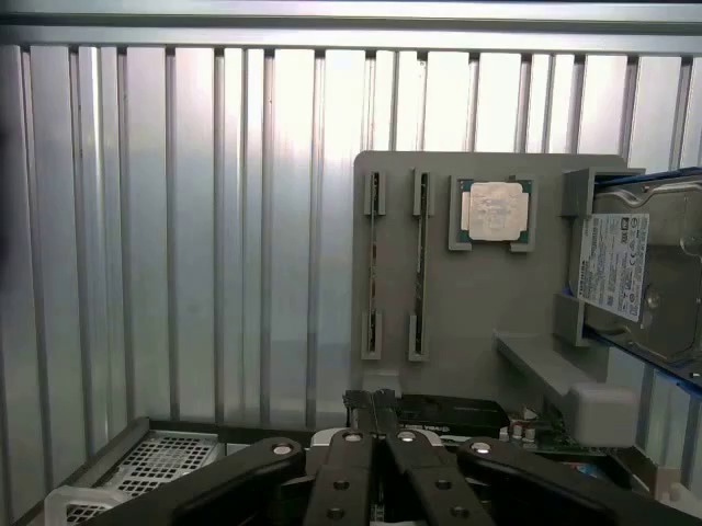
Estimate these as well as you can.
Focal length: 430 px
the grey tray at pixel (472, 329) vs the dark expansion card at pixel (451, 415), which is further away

The grey tray

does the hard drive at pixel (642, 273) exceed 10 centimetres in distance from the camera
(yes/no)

Yes

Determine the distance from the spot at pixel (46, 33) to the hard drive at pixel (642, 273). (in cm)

46 centimetres

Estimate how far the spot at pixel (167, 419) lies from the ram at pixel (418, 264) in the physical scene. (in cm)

26 centimetres

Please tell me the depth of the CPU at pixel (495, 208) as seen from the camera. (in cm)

32 centimetres

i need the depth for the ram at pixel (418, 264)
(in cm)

33 centimetres

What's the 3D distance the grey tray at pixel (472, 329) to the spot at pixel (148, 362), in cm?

28 centimetres

